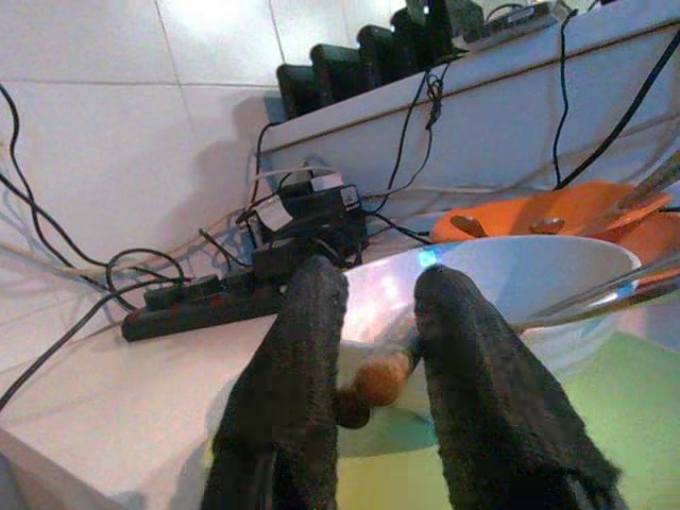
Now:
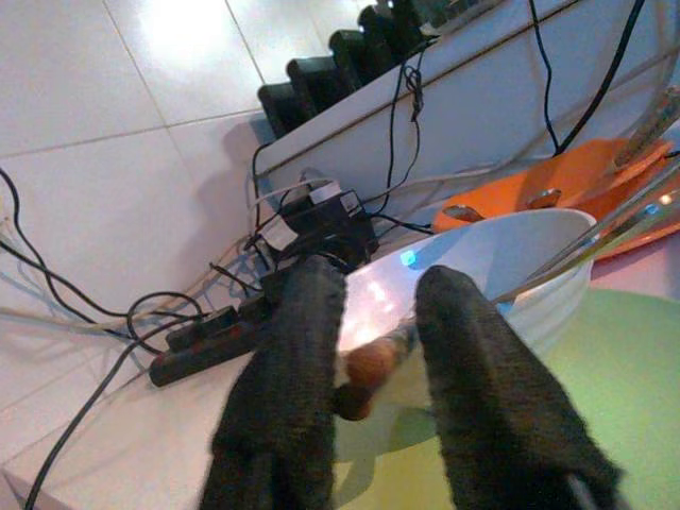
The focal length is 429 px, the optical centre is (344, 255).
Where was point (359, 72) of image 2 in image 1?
[382, 71]
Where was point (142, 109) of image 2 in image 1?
[159, 63]
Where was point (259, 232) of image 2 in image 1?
[254, 208]
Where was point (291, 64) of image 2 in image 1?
[316, 48]
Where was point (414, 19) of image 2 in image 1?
[447, 30]
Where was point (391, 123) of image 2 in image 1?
[404, 127]
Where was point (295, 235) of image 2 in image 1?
[290, 218]
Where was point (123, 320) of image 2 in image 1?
[102, 270]
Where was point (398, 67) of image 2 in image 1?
[422, 73]
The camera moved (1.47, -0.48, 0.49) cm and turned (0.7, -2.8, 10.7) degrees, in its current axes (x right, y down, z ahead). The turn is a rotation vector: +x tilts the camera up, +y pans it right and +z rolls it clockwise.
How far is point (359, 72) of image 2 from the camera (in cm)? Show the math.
Match in image 1: (382, 71)
Lens distortion: small
With the camera's turn undone = (382, 71) rotated by (-0.7, 2.8, -10.7) degrees = (368, 71)
Shift in x = 368 − 359 = 9 px, too small to triangulate
Depth ≈ 68.5 cm
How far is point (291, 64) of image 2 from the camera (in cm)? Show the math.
Match in image 1: (316, 48)
Lens distortion: small
With the camera's turn undone = (316, 48) rotated by (-0.7, 2.8, -10.7) degrees = (300, 62)
Shift in x = 300 − 291 = 9 px, too small to triangulate
Depth ≈ 72.7 cm
